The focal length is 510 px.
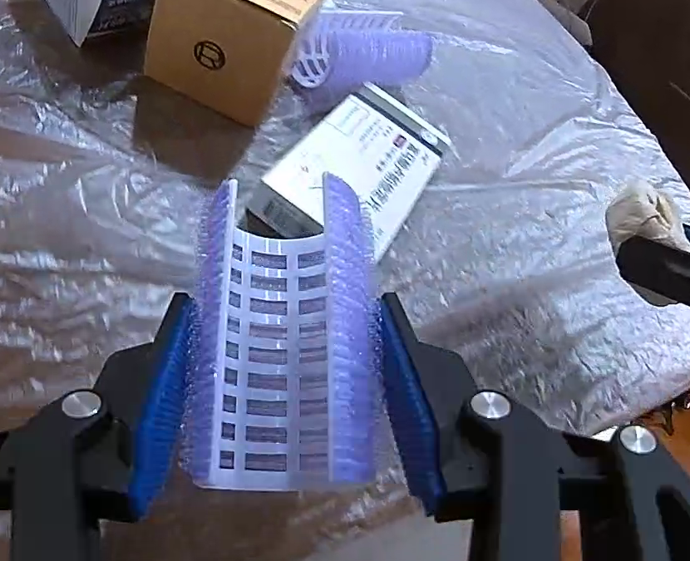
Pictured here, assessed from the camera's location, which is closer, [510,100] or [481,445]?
[481,445]

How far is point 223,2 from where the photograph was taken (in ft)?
0.522

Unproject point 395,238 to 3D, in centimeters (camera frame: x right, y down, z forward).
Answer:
(2.0, -1.6, 20.0)

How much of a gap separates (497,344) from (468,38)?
9.54 inches

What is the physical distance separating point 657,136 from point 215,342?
126.0 centimetres

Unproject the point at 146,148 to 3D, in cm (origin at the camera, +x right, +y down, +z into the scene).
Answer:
(-7.2, -4.7, 17.3)

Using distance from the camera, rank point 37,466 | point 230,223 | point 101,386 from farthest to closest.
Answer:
point 230,223 → point 101,386 → point 37,466

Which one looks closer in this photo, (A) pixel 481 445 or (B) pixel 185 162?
(A) pixel 481 445

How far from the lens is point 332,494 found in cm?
14.0

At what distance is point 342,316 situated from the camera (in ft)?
0.352

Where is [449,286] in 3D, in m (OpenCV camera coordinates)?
(0.041, 0.003, 0.199)

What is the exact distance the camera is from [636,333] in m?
0.239

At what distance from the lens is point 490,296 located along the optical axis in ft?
0.674

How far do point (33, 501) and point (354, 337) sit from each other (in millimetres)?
69

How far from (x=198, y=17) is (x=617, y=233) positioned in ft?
0.602

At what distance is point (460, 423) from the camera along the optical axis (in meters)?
0.082

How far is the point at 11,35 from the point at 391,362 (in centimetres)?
20.6

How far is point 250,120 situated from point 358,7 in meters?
0.153

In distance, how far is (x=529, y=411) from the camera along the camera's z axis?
0.267 ft

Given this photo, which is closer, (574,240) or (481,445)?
(481,445)

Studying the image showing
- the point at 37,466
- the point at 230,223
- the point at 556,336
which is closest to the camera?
the point at 37,466

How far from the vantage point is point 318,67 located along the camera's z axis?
209 mm

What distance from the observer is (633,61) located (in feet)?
3.319
